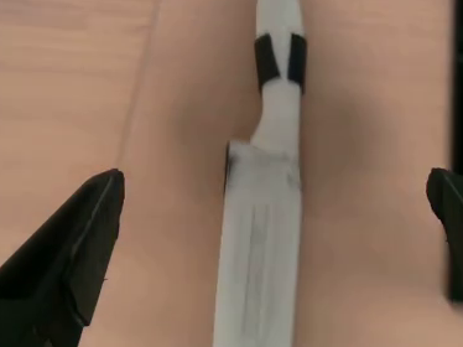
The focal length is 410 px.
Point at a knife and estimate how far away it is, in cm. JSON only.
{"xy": [263, 239], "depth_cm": 22.8}
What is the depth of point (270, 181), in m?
0.237
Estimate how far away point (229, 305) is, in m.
0.222
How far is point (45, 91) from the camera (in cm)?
27.8
